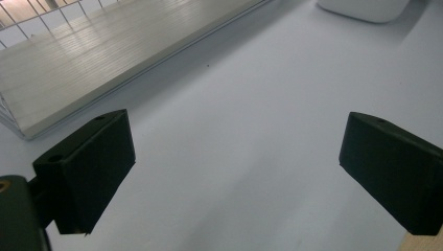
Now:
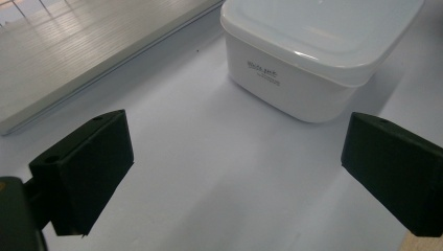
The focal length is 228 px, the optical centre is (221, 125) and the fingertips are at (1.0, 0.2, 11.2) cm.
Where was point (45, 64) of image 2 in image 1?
[67, 75]
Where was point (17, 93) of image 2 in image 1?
[42, 102]
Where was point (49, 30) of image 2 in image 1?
[71, 44]
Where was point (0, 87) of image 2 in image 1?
[27, 95]
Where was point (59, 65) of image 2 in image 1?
[80, 76]
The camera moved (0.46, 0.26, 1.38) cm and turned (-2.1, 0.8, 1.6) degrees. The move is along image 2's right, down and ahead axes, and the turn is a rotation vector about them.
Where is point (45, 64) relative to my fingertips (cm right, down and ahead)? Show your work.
Same point in image 1: (67, 75)
Lens distortion: small, but the shift is too small to rely on once the turn is undone
Depth ≈ 21.7 cm
Right of the camera ≈ -17.0 cm
Down from the camera ≈ -5.9 cm
From the fingertips = (right, down, depth) − fingertips = (-17.0, -5.9, 21.7) − (1.0, 0.2, 11.2) = (-18.0, -6.1, 10.5) cm
Would closing now pinch that exact spot? no
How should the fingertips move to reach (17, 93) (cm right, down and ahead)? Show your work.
Same point in image 1: (42, 102)
Lens distortion: small
With the camera's turn undone = (42, 102) rotated by (2.1, -0.8, -1.6) degrees = (35, 98)
Parallax in x = 35 − 17 = 18 px
Pixels from centre = 35 − 221 = -186 px
Depth = (focal length × move right − pixels from centre × move ahead) / parallax = (228 × 0.46 − (-186) × 1.38) / 18 = (104.88 − (-256.68)) / 18 = 361.56 / 18 = 20.1 cm
Right of the camera ≈ -18.3 cm
Down from the camera ≈ -2.9 cm
From the fingertips = (right, down, depth) − fingertips = (-18.3, -2.9, 20.1) − (1.0, 0.2, 11.2) = (-19.3, -3.1, 8.9) cm
Would closing now pinch that exact spot? no
